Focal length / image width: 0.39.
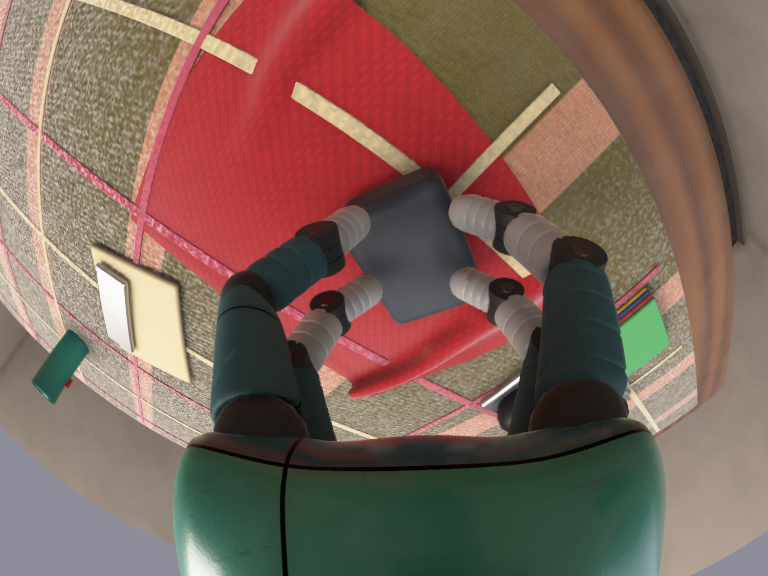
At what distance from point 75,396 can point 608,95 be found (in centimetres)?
288.3

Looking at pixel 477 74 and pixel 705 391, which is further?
pixel 705 391

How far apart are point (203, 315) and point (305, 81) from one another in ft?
0.705

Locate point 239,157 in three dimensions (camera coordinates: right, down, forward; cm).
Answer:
(-8.7, -7.9, 15.4)

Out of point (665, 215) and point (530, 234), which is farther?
point (665, 215)

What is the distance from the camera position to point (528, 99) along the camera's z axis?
0.127m

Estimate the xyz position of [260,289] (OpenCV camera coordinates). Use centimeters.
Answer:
(-3.6, 0.0, 8.2)

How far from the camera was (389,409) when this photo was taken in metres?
0.311

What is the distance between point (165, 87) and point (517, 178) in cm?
22.8

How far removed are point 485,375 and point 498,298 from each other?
17.7 cm

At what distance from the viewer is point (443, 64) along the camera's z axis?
0.397ft

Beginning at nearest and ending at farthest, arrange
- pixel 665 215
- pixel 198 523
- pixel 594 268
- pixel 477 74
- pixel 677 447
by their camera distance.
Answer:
pixel 198 523 → pixel 594 268 → pixel 477 74 → pixel 665 215 → pixel 677 447

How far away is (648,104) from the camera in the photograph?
11.1 cm

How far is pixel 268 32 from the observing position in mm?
109

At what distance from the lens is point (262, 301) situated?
7.4 centimetres

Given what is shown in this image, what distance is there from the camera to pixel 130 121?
0.434 feet

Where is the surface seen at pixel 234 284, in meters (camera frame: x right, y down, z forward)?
(-0.044, -0.001, 0.080)

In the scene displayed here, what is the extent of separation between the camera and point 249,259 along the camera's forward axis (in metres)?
0.199

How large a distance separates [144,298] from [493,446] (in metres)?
0.309

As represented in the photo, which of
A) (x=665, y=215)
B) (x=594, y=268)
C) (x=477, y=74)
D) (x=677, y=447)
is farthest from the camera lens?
(x=677, y=447)

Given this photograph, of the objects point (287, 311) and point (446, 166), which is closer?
point (446, 166)

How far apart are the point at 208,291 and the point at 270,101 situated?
0.532ft

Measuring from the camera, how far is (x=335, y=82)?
0.423 ft
